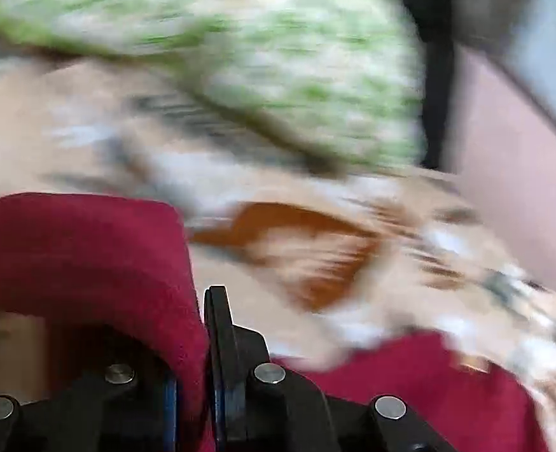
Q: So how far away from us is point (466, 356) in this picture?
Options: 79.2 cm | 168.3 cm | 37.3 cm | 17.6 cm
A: 37.3 cm
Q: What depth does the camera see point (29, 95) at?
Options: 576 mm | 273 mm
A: 273 mm
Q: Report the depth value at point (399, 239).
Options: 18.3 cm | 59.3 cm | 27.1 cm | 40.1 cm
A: 40.1 cm
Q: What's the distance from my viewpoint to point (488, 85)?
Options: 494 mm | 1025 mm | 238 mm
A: 494 mm
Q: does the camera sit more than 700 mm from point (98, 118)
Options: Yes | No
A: No
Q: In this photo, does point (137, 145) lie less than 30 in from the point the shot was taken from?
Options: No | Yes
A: Yes
